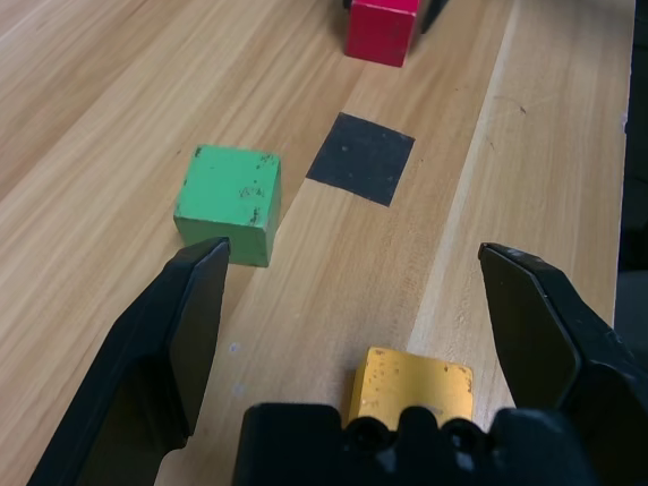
> Please tell me the depth of the spot at <503, 3> as seen from the camera.
About 13.2 inches from the camera.
> Distance of the spot at <410, 13> from the lens?
The camera is 10.4 inches from the spot at <410, 13>.
> Estimate the distance between the camera and the spot at <322, 365>.
Somewhere near 7.8 inches.
> whats closer to the camera the spot at <428, 227> or the spot at <228, 153>
The spot at <228, 153>.
> Find the distance between the spot at <410, 13> and the spot at <428, 227>.
Close to 5.2 inches.
> What distance separates the spot at <330, 269> from the camera?
About 8.8 inches from the camera.
> Give an estimate of the distance between the spot at <228, 153> and the spot at <322, 365>.
About 4.1 inches.
> Estimate, in the real 3D scene, the distance from the spot at <270, 168> to the spot at <330, 269>.
Close to 2.3 inches.
